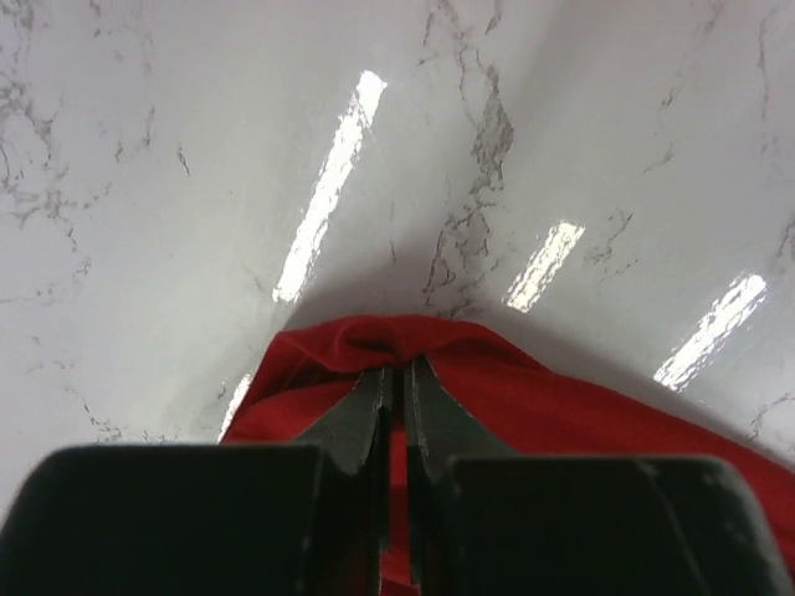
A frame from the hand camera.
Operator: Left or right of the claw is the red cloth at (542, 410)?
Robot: Going by the photo, right.
